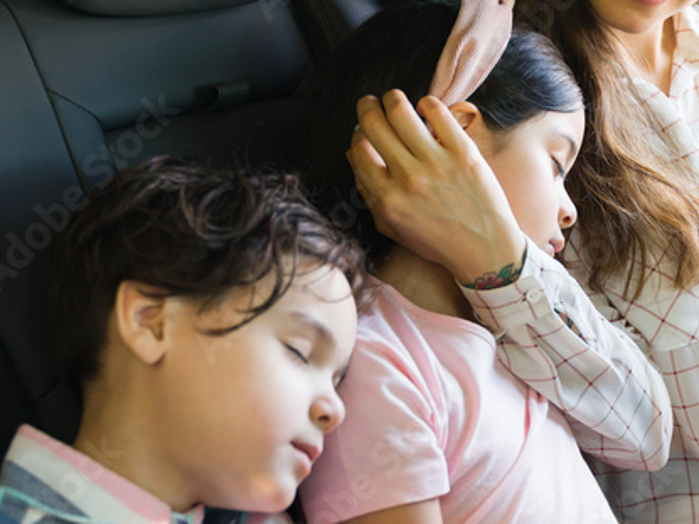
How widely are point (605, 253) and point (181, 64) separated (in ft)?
1.73

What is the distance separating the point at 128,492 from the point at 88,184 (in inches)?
17.4

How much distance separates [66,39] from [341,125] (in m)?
0.35

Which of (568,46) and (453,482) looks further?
(568,46)

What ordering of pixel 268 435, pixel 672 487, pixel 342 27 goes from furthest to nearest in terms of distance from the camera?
1. pixel 342 27
2. pixel 672 487
3. pixel 268 435

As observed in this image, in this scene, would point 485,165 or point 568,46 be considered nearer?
point 485,165

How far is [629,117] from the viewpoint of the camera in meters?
1.37

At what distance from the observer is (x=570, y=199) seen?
1.28 m

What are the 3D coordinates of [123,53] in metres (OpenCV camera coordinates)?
(-0.25, -0.23, 1.41)

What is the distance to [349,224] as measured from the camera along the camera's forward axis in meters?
1.17

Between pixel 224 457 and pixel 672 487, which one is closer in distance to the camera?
pixel 224 457

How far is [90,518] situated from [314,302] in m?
0.23

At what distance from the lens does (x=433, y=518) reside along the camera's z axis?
3.28ft

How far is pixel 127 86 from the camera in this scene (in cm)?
141

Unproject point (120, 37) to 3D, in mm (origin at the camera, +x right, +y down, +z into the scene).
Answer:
(-251, -247, 1420)

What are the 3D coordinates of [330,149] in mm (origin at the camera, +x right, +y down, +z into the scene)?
(-17, -108, 1213)

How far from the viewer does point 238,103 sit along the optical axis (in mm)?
1510

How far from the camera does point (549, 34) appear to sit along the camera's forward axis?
1.39 meters

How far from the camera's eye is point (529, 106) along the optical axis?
1155 millimetres

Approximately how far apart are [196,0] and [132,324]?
2.02 feet

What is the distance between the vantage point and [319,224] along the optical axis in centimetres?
102

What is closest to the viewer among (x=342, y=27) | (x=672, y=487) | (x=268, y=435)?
(x=268, y=435)

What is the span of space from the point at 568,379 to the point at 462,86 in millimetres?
284
